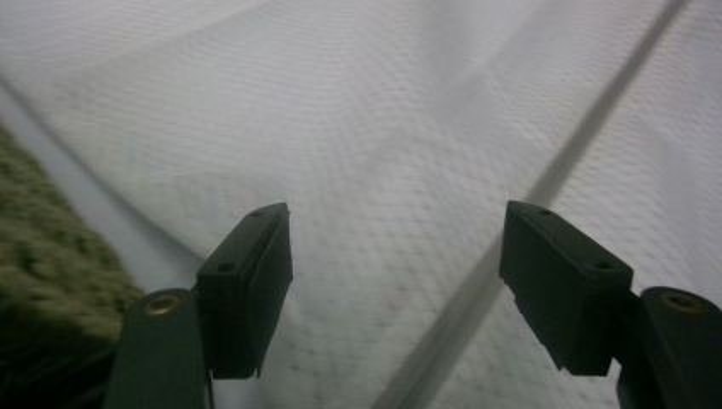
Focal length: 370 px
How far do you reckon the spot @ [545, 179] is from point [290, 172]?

117 mm

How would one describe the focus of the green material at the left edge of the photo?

Blurry and out of focus

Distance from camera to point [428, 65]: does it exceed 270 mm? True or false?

false

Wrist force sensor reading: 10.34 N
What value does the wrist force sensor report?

The wrist force sensor reports 10.34 N.

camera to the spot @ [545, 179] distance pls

I'd estimate 169 mm.

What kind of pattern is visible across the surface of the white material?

The white material has a fine, repeating, mesh-like pattern.

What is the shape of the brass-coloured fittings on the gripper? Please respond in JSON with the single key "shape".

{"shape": "round"}

